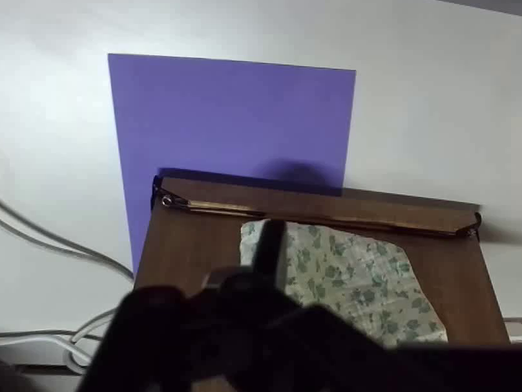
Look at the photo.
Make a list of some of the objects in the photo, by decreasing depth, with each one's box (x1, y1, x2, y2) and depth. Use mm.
white cable: [63, 309, 116, 375], 642 mm
purple paper sheet: [109, 54, 355, 270], 539 mm
floral cloth: [240, 221, 447, 346], 513 mm

